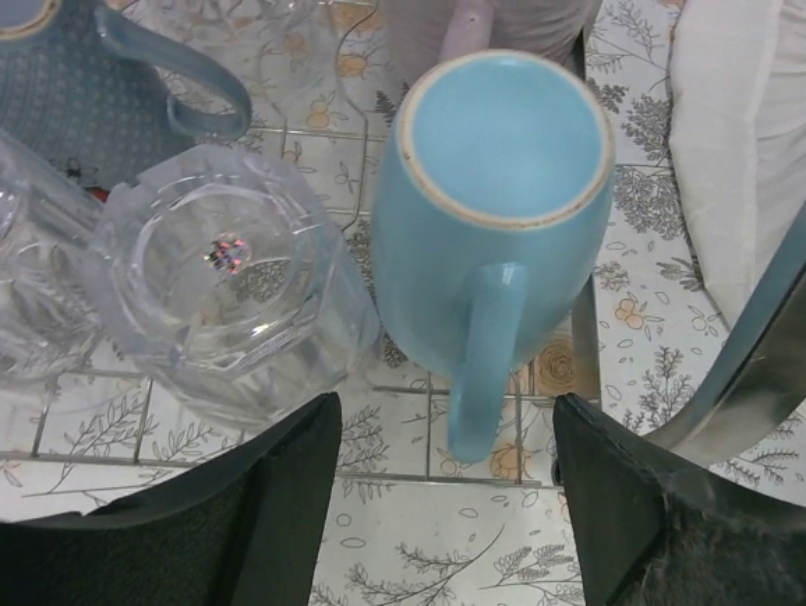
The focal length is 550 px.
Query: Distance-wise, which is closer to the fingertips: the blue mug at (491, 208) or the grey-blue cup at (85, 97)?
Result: the blue mug
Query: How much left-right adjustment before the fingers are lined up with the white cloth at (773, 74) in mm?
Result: right 200 mm
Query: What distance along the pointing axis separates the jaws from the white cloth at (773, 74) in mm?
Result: 261 mm
